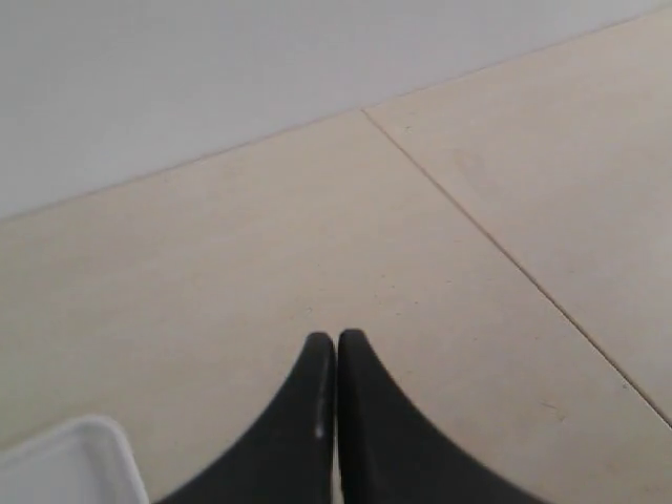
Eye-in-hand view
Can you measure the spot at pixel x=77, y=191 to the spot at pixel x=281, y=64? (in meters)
0.25
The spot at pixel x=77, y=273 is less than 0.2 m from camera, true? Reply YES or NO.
NO
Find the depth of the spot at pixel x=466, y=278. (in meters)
0.47
